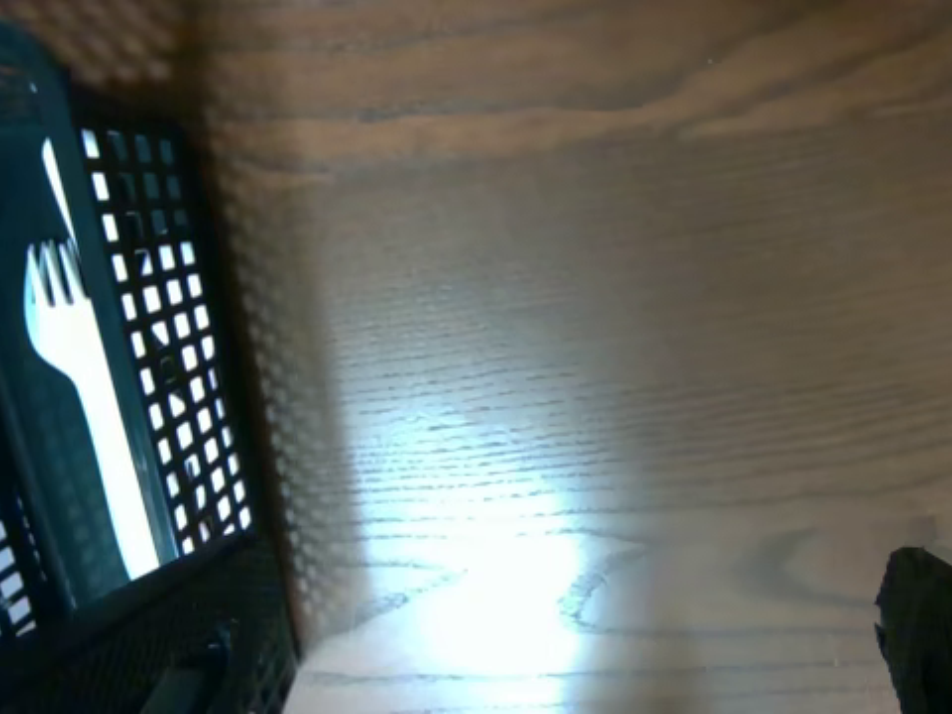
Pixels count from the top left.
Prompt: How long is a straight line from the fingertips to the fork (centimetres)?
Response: 26.5 centimeters

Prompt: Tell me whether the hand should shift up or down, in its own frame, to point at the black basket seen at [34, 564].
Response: down

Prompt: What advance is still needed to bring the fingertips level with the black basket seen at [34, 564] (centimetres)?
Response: 14.3 centimeters

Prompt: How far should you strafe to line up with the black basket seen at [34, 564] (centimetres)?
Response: left by 23.7 centimeters

